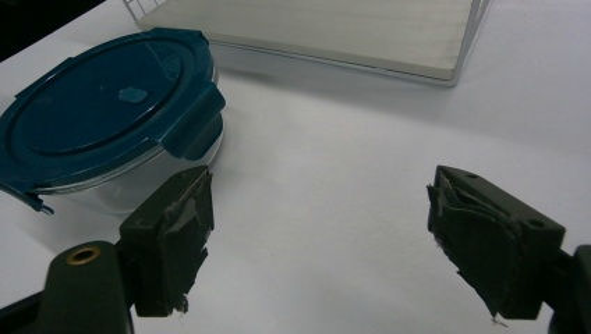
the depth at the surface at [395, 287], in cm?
15.9 centimetres
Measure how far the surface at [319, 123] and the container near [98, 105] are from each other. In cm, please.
15.2 centimetres
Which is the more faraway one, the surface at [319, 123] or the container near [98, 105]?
the surface at [319, 123]
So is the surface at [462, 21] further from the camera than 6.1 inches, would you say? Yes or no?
yes
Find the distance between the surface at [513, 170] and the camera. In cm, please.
18.6 centimetres
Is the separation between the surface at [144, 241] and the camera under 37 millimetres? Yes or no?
no
